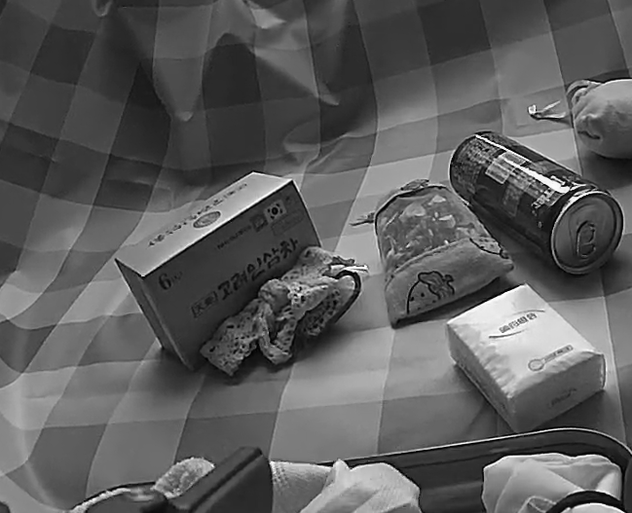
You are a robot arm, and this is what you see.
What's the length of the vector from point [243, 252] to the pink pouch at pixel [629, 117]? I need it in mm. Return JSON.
{"answer_mm": 293}
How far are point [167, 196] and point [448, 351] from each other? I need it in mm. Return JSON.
{"answer_mm": 454}
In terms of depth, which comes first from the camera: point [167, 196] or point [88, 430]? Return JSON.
{"answer": "point [88, 430]"}
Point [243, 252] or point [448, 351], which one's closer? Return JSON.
{"answer": "point [448, 351]"}
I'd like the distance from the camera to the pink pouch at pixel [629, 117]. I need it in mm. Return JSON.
{"answer_mm": 493}
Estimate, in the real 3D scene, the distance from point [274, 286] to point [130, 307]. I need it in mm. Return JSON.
{"answer_mm": 182}
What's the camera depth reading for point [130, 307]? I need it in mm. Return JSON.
{"answer_mm": 594}
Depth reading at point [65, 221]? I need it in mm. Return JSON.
{"answer_mm": 766}
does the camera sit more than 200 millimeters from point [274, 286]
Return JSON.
{"answer": true}
